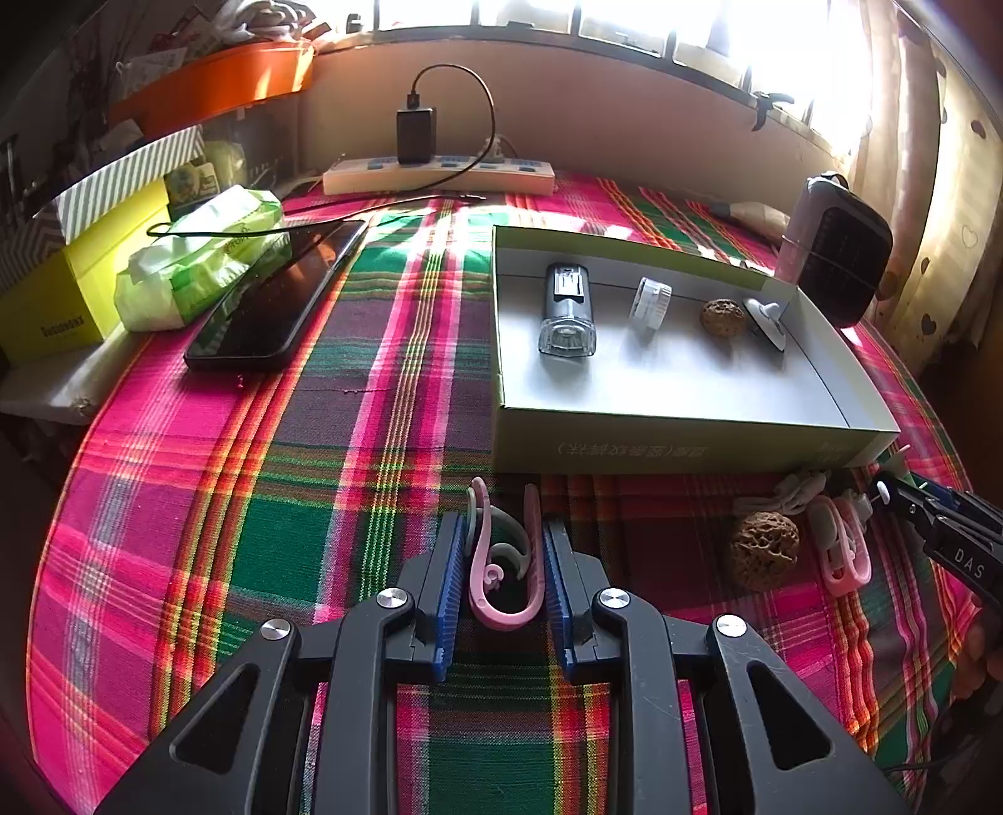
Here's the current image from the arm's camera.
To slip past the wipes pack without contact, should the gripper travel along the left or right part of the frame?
right
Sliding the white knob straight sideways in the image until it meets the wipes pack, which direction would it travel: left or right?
left
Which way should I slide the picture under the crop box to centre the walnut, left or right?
left
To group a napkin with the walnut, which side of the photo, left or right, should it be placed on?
right
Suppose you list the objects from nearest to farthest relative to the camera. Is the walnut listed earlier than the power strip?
yes
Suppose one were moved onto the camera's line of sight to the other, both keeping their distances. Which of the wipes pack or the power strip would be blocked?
the power strip
